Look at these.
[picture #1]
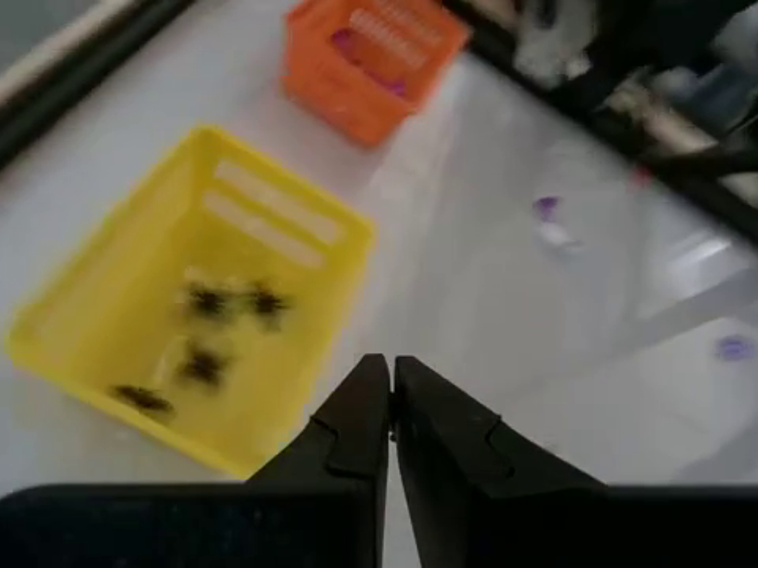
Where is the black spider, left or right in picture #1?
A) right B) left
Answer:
B)
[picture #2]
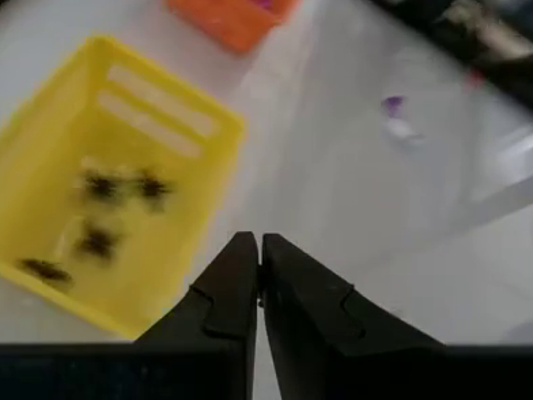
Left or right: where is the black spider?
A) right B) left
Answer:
B)
